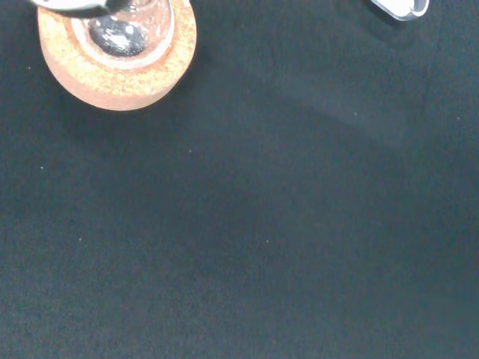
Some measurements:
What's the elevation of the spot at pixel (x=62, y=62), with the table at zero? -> about 2.9 centimetres
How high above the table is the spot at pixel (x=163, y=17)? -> about 4.1 centimetres
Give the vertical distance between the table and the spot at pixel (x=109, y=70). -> about 3.0 centimetres
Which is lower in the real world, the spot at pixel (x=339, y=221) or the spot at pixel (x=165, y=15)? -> the spot at pixel (x=339, y=221)
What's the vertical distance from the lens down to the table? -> about 26.4 centimetres
